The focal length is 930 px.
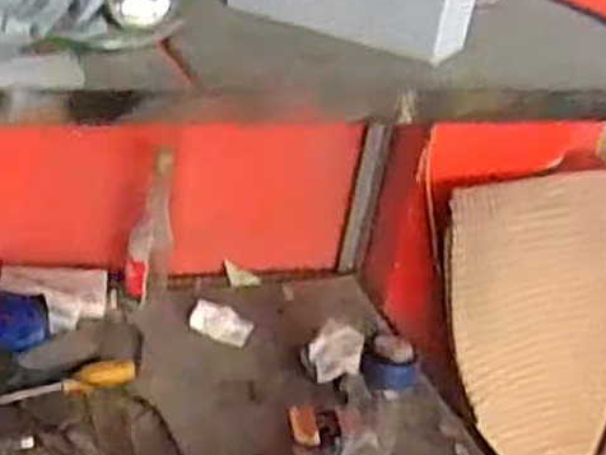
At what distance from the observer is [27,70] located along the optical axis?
631 mm

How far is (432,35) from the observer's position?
2.664 feet

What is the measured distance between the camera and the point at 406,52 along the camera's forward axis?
2.733 feet

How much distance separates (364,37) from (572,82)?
0.31 meters

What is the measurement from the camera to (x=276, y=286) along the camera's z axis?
4.931 ft

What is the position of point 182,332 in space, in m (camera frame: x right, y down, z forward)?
(-0.181, 0.154, 1.356)

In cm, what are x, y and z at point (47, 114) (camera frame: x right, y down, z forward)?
(-17.7, -7.8, 61.8)

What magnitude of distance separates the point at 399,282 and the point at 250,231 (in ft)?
0.82

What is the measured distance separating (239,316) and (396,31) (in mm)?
663

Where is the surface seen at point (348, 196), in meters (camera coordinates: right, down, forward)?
(0.066, -0.049, 1.511)

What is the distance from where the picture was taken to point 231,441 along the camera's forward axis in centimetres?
115.3

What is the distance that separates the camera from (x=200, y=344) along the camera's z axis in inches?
53.33

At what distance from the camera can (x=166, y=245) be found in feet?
4.49

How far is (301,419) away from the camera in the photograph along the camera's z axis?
121.4cm

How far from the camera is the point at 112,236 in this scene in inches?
54.40
